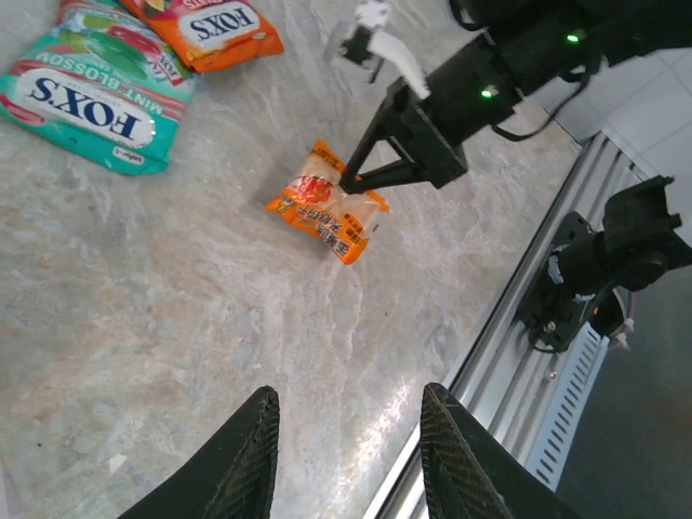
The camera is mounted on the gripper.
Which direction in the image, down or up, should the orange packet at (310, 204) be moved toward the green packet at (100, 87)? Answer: Up
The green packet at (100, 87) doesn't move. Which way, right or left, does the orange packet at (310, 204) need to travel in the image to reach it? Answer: Left
